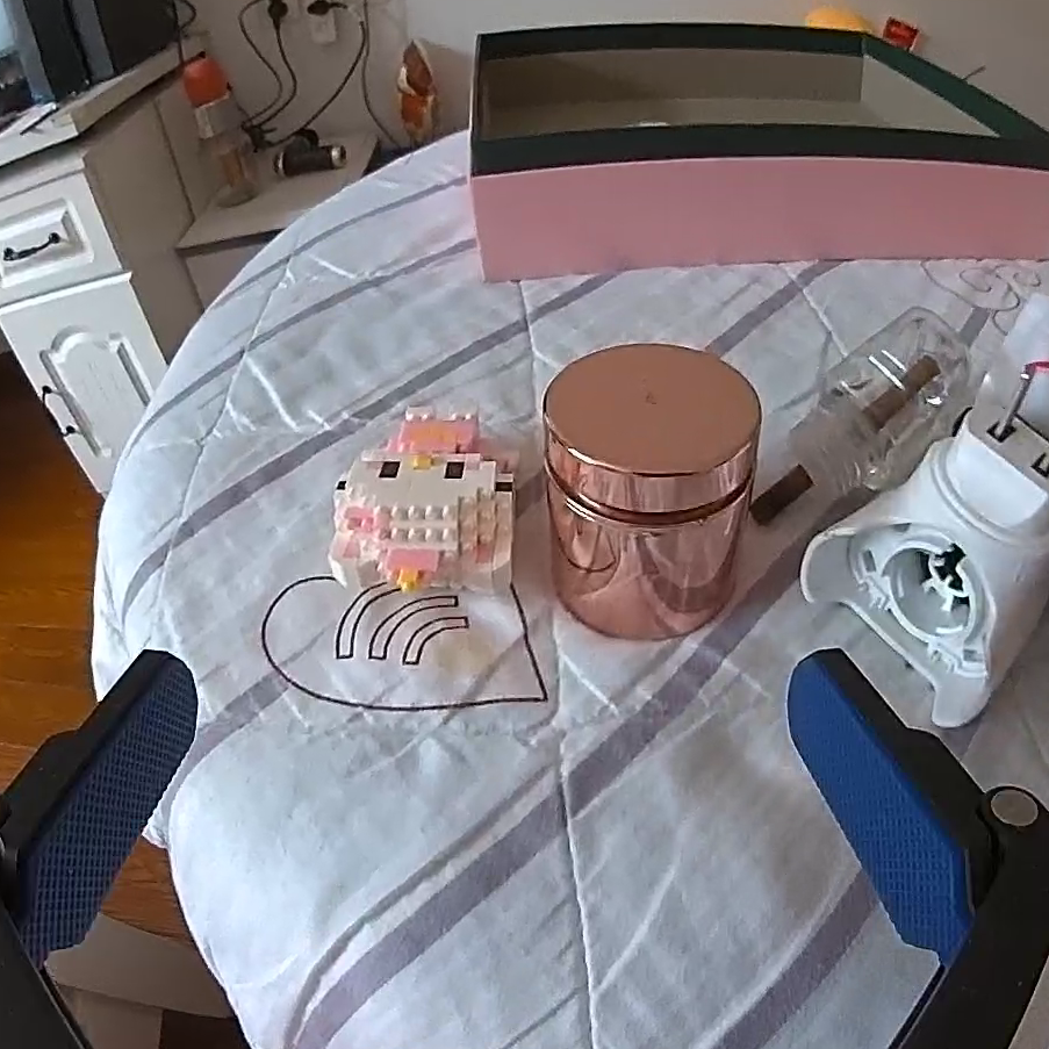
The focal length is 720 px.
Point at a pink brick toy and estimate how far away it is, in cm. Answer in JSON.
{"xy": [429, 505], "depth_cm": 16.0}
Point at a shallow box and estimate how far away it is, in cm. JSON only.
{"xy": [680, 143], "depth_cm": 24.1}
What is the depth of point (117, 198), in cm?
88.3
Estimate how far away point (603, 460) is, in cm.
13.1
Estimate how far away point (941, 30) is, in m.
1.081
